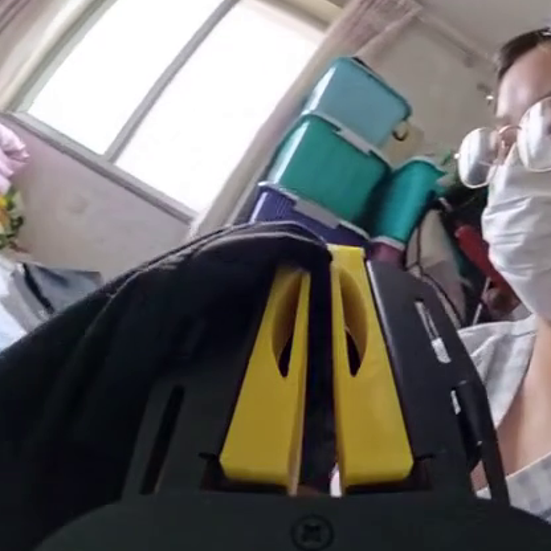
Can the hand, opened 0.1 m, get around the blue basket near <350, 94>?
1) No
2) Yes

1

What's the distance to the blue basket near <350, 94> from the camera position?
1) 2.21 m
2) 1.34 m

2

